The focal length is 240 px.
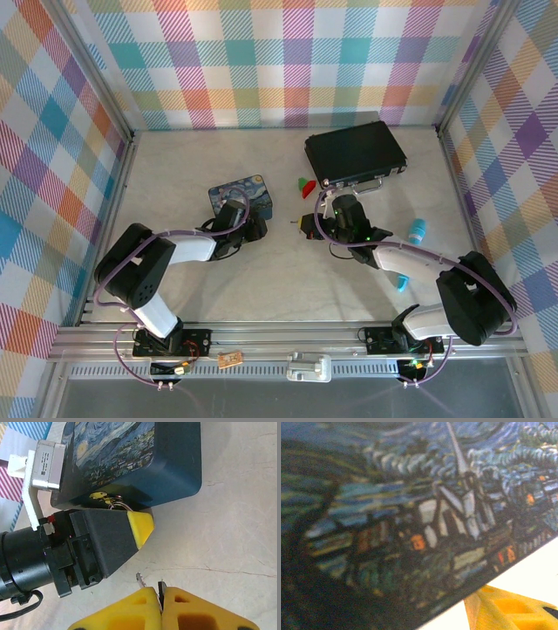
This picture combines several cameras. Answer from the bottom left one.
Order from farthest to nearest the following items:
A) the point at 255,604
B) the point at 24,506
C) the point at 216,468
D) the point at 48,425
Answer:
the point at 48,425 > the point at 24,506 > the point at 216,468 > the point at 255,604

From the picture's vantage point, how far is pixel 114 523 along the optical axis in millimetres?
224

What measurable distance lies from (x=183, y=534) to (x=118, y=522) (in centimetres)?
6.6

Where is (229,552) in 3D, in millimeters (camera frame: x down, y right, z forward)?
(22, 77, 200)

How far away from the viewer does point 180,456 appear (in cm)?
20.6

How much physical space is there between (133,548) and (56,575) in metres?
0.071

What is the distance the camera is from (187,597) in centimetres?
8.1

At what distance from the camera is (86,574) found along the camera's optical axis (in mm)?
204

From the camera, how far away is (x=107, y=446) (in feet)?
0.763

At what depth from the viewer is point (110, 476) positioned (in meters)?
0.216

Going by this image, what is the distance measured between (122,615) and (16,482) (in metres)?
0.681

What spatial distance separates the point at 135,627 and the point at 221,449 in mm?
204

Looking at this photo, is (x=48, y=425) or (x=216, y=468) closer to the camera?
(x=216, y=468)

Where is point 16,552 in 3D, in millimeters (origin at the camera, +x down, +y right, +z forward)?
(21, -98, 203)

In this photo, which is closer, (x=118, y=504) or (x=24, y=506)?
(x=118, y=504)

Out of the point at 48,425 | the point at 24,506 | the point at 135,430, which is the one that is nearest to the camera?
the point at 135,430

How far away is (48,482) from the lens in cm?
20.8

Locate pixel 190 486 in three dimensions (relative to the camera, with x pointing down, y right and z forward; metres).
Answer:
(-0.037, 0.049, 0.224)

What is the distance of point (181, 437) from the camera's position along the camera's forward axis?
0.697 ft

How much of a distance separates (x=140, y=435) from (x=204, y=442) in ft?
0.276

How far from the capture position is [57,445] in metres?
0.209

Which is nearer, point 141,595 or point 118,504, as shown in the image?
point 141,595
